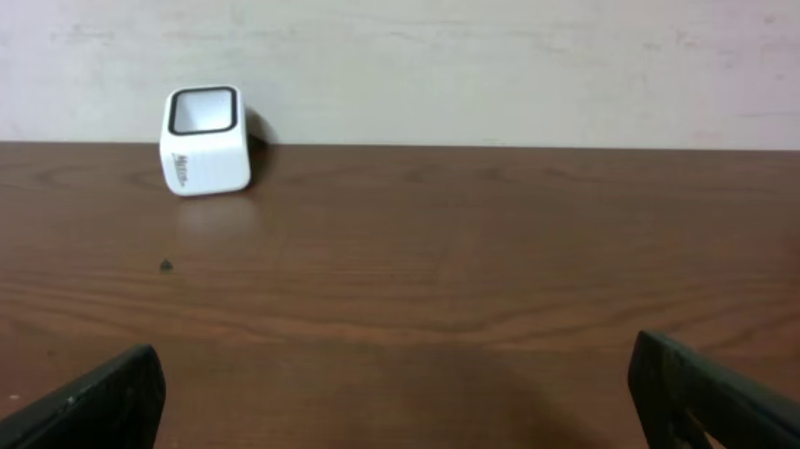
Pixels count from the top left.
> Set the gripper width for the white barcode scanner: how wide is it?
Approximately 86 mm.
